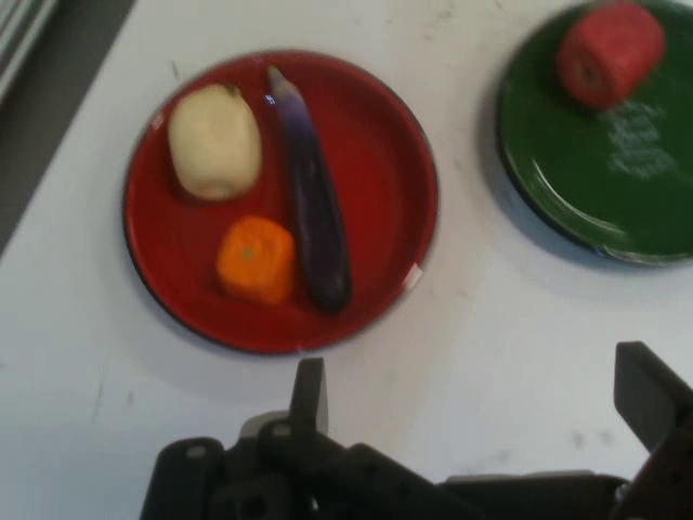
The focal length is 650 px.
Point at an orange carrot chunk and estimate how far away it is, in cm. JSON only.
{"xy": [257, 258], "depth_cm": 47.5}
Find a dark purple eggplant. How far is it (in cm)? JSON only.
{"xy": [311, 217], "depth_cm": 49.7}
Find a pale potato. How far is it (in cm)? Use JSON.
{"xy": [214, 143], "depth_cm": 48.4}
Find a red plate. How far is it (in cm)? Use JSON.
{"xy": [379, 163], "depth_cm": 53.7}
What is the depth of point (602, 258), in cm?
51.6
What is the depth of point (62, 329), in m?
0.517
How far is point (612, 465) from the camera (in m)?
0.477
